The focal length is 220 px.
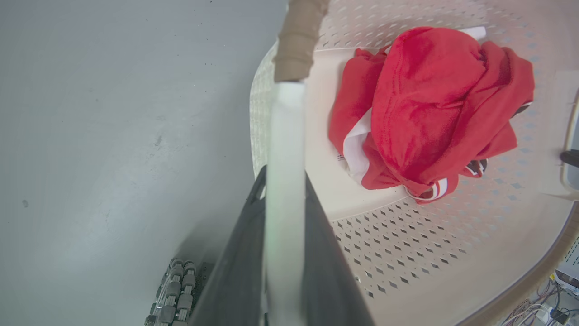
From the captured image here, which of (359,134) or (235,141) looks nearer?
(359,134)

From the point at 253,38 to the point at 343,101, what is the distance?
0.27 metres

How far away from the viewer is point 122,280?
446 mm

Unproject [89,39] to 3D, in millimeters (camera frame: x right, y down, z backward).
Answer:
(-339, -201, -360)

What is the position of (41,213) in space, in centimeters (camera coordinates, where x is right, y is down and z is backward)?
(-45.5, 10.6, -38.3)

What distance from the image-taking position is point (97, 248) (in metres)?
0.42

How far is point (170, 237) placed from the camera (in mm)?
459

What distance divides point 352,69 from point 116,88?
400 mm

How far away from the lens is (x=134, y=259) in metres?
0.45

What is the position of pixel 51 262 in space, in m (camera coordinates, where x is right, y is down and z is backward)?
(-0.459, 0.205, -0.400)

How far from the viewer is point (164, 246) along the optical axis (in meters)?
0.46

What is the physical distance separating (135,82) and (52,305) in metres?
0.49

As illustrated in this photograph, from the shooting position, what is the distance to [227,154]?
46.3 cm

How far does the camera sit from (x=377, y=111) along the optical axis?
21.1 cm

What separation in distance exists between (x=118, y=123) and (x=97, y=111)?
4.0 cm

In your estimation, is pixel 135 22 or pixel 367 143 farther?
pixel 135 22

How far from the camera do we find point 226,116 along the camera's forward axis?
1.451 ft

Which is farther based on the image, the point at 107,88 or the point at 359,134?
the point at 107,88

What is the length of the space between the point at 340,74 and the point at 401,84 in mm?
71

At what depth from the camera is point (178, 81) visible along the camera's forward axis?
40.8cm

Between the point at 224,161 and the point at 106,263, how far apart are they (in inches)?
12.30
